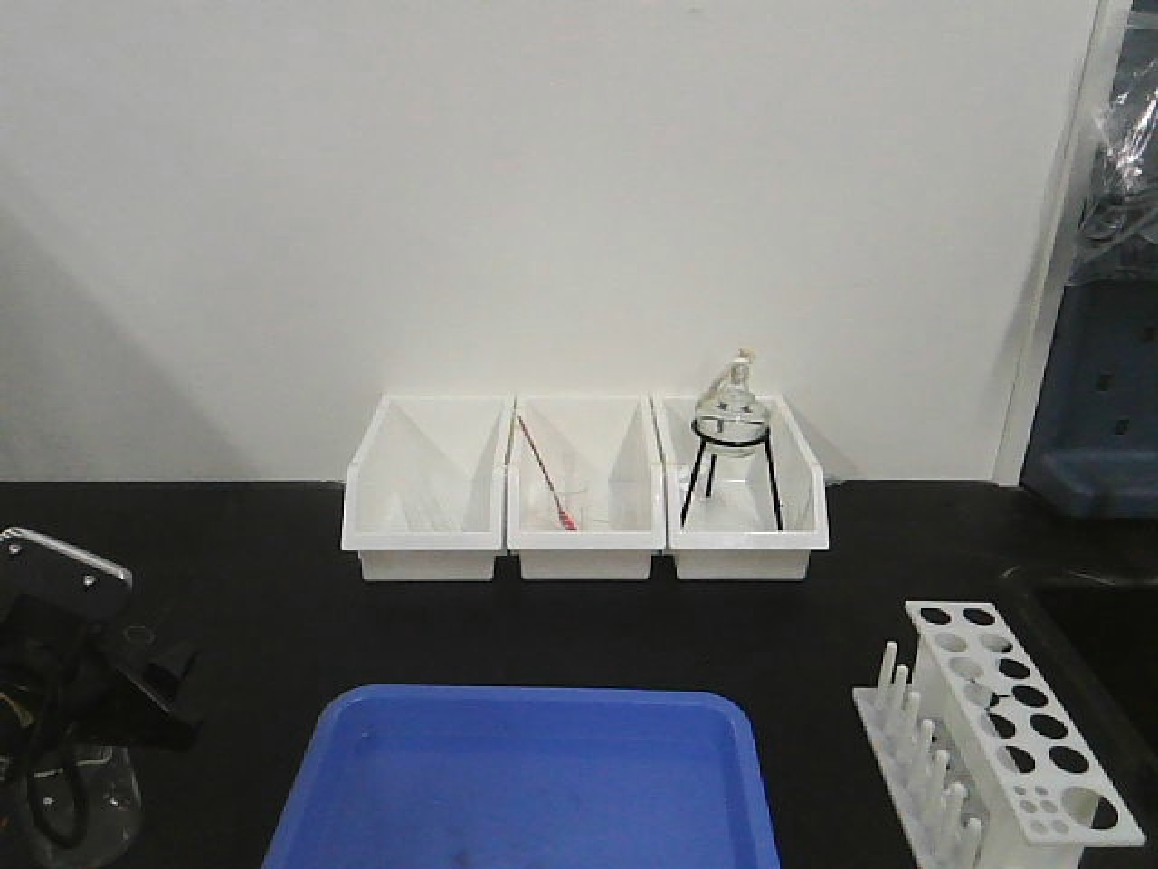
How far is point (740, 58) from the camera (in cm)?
89.6
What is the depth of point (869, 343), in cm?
101.9
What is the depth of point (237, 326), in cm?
101.1
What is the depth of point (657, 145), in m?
0.93
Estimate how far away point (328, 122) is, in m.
0.92
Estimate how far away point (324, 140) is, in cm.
92.8
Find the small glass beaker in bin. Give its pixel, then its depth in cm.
(572, 507), 98.9 cm
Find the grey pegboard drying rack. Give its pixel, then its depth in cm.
(1106, 330), 97.8 cm
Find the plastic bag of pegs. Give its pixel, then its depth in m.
(1115, 230), 0.876 m
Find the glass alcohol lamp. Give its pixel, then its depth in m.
(730, 415), 0.939 m
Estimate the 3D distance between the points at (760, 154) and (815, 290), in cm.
16.1
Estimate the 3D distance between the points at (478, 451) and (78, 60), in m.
0.57
